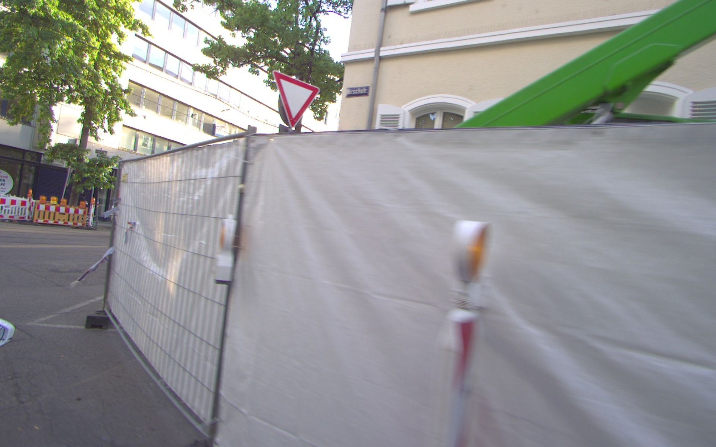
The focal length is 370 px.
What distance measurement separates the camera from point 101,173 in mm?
19659

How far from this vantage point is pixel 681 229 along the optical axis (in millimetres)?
1009

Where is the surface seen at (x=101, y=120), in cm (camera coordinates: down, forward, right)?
(-601, 2021, -1418)

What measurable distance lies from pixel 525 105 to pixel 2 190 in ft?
93.0

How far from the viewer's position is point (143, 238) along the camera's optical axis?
3855mm

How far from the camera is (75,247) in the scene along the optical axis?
11933 mm

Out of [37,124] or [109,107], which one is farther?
[37,124]

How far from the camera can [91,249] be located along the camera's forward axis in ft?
39.0

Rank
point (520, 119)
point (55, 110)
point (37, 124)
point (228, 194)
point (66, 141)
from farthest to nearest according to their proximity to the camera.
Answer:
1. point (66, 141)
2. point (37, 124)
3. point (55, 110)
4. point (228, 194)
5. point (520, 119)

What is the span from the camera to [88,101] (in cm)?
1979

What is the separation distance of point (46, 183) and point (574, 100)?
29.0 metres

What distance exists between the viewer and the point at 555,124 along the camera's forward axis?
1304mm

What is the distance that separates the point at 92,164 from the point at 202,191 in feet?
70.8

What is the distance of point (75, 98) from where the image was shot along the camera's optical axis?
22.8 m

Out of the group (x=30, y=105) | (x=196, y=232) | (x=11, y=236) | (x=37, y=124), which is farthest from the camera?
(x=37, y=124)

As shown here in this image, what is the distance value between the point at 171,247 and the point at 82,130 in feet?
87.4

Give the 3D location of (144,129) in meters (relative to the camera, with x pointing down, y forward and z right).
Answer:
(-7.29, 26.64, -15.60)

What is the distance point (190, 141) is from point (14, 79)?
49.5 ft

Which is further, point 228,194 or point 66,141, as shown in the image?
point 66,141

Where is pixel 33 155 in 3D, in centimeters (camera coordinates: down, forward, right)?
(-444, 2167, -1921)

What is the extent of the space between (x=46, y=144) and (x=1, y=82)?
2.90 meters

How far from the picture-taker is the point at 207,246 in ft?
8.38

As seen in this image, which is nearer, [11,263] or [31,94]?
[11,263]
